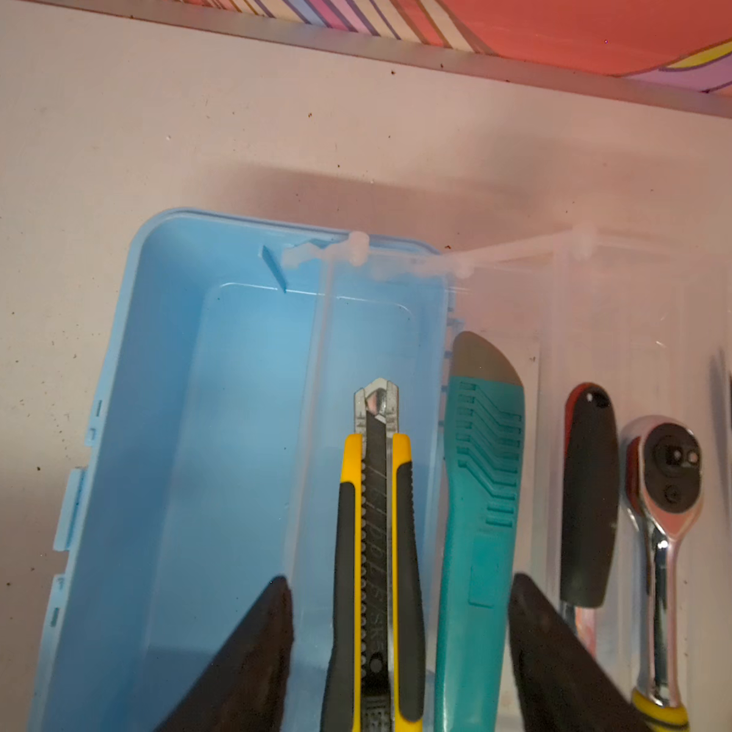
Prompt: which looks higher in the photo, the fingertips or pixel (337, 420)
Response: Pixel (337, 420).

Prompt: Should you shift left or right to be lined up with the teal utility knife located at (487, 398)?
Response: right

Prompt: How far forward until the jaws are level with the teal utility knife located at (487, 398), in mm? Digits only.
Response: 87

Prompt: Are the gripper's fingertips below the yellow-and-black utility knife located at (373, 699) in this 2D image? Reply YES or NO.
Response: NO.

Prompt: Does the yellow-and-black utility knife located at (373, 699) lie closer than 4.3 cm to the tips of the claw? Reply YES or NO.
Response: NO.

